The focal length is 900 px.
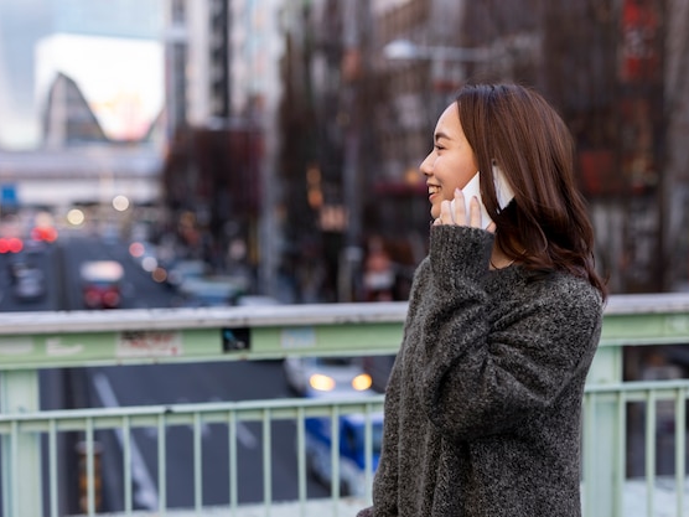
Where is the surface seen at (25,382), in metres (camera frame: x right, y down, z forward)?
(-1.09, 0.42, 3.10)

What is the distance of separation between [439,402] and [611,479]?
2.02 m

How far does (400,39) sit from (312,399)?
29819 millimetres

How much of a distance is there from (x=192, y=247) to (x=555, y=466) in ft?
246

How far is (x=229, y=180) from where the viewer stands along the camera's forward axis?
51612mm

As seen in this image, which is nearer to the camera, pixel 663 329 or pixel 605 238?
pixel 663 329

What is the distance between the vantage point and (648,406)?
350 cm

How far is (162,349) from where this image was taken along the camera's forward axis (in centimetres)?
316

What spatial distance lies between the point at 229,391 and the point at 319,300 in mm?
15155

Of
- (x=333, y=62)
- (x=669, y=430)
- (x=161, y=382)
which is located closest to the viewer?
(x=669, y=430)

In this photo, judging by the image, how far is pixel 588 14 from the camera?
11788mm

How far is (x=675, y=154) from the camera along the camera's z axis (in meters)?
13.5

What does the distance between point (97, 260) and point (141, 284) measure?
23.9m

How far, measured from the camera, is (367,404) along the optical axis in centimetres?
336

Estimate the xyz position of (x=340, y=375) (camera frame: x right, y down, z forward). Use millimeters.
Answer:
(-78, 2100, 16297)

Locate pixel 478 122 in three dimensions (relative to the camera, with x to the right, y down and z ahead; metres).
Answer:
(0.28, -0.28, 1.86)

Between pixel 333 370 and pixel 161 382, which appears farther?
pixel 161 382

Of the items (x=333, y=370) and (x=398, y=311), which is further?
(x=333, y=370)

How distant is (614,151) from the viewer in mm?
11998

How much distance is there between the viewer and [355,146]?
26.1 m

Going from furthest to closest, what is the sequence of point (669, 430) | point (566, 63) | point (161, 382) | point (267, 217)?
point (267, 217) → point (161, 382) → point (669, 430) → point (566, 63)

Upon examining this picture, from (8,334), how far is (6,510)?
25.5 inches

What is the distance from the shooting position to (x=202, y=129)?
59401mm
